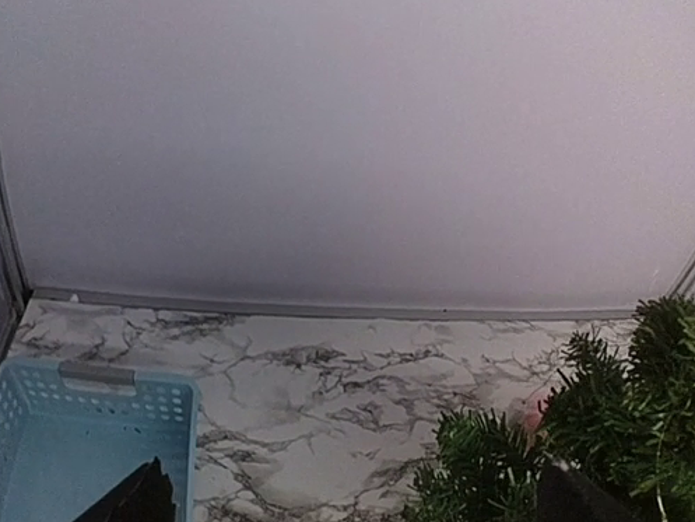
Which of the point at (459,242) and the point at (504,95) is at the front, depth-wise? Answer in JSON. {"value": "point at (504,95)"}
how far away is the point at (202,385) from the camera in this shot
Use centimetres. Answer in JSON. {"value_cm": 52.0}
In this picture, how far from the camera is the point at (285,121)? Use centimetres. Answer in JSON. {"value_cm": 50.5}
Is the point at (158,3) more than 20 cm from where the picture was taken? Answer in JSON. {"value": true}
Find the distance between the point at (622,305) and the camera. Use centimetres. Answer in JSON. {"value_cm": 83.3}
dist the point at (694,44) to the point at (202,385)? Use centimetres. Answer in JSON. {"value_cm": 80.1}
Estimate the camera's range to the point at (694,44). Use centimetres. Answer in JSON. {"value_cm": 49.5}
